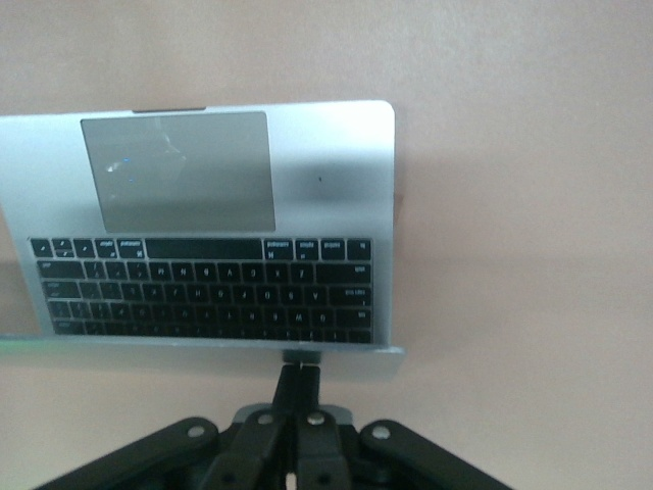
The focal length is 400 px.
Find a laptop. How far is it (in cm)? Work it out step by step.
Position in the image: (209, 225)
Opposite edges: (8, 226), (392, 226)
Size in pixels = 392 - 8 = 384 px
Real size ≈ 30.0 cm
Distance = focal length × real size / size in pixels = 400 × 30.0 / 384 = 31.2 cm
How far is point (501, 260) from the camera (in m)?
0.283
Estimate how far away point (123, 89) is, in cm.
27.4
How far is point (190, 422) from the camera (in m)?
0.113
